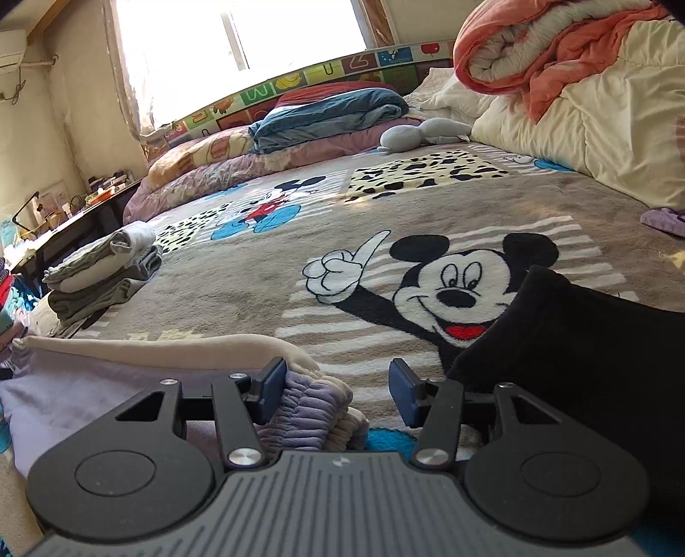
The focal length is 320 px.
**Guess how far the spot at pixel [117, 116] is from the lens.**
143.7 centimeters

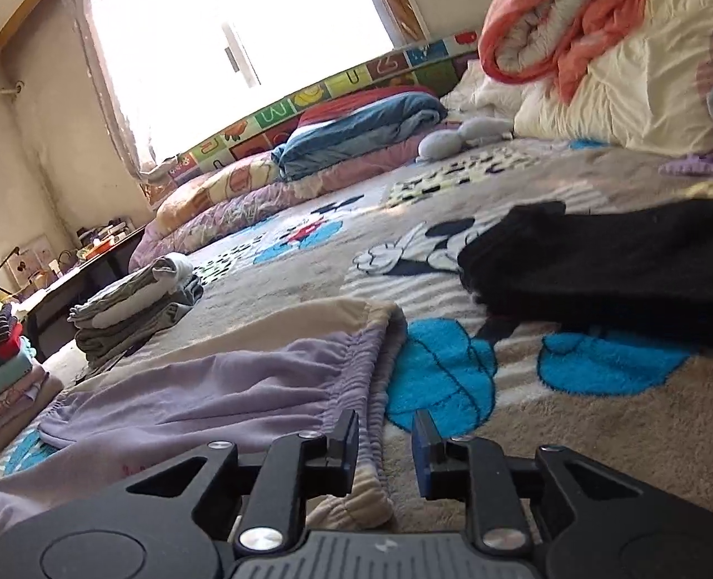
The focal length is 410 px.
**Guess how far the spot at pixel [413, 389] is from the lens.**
23.0 centimeters

